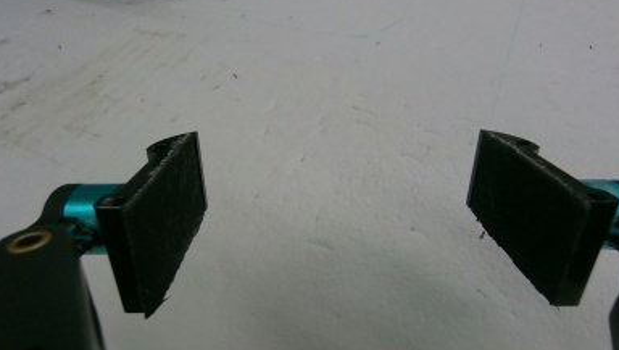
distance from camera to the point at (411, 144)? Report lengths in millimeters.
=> 163 millimeters
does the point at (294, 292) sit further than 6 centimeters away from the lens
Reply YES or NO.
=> YES
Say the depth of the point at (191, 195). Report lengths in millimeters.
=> 99 millimeters
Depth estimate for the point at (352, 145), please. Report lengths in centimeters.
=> 16.5 centimeters
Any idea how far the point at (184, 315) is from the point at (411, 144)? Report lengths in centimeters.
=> 11.8 centimeters
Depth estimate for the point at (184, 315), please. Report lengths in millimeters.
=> 121 millimeters
